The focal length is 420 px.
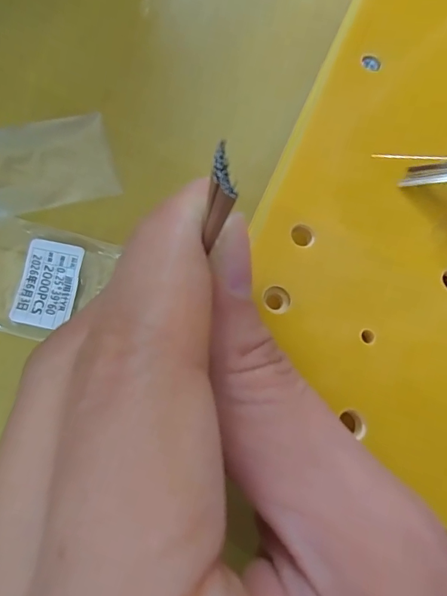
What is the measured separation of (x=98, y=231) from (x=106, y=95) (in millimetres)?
60

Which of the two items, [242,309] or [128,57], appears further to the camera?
[128,57]

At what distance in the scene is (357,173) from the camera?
0.109 meters

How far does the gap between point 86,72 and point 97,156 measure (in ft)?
0.133

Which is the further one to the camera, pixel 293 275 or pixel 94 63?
pixel 94 63

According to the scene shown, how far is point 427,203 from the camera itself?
0.110 meters

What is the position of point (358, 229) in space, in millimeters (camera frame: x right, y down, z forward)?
(32, -17, 104)

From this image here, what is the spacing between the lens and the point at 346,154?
0.110m

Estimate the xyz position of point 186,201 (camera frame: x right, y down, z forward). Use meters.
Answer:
(-0.006, -0.016, 0.068)

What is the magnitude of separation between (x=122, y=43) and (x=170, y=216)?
0.486 ft

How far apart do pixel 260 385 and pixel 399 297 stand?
0.163 ft

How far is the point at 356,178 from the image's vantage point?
0.108 metres

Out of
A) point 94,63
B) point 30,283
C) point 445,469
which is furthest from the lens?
point 94,63

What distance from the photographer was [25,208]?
0.144 m

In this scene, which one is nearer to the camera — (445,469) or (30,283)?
(445,469)

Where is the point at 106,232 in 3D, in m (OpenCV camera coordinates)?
(-0.044, -0.025, 0.149)

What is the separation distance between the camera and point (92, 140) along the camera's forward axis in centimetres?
15.5

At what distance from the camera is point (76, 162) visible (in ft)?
0.499

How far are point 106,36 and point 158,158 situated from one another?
63mm

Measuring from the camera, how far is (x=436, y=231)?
0.108 m

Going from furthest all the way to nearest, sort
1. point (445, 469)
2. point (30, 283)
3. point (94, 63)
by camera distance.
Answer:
point (94, 63) → point (30, 283) → point (445, 469)

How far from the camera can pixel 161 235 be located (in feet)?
0.201

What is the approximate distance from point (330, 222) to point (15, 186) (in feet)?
0.373
